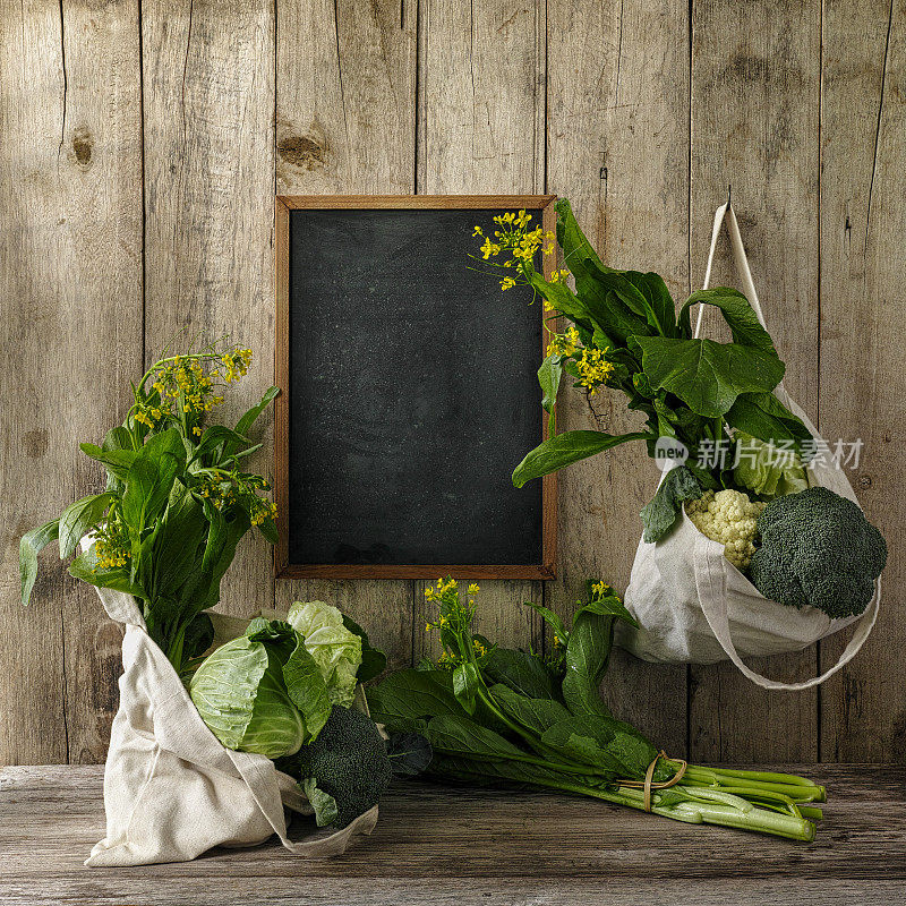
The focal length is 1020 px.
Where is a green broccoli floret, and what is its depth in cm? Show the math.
Location: (818, 553)
Opposite edges: (758, 526), (874, 579)
Span in the image = √((874 - 758)² + (579 - 526)²) = 128 px
Real span ≈ 12.9 cm
Depth = focal length · real span / span in the image = 1020 · 12.9 / 128 = 102.8 cm
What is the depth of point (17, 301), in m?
1.270
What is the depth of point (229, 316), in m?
1.270
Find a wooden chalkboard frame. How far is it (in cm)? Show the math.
Location: (284, 385)
Opposite edges: (376, 195), (403, 575)
Span in the image = √((403 - 376)² + (575 - 195)²) = 381 px
Real span ≈ 46.8 cm
Depth = focal length · real span / span in the image = 1020 · 46.8 / 381 = 125.3 cm
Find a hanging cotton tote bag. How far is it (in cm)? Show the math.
Location: (712, 587)
Opposite edges: (723, 658), (729, 206)
Span in the image = √((729 - 723)² + (658 - 206)²) = 452 px
Real span ≈ 48.6 cm
Depth = focal length · real span / span in the image = 1020 · 48.6 / 452 = 109.7 cm
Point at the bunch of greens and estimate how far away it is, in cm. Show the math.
Location: (566, 725)
Opposite edges: (400, 671), (811, 823)
Span in the image = √((811 - 400)² + (823 - 671)²) = 438 px
Real span ≈ 48.7 cm
Depth = focal length · real span / span in the image = 1020 · 48.7 / 438 = 113.4 cm
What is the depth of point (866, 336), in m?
1.274
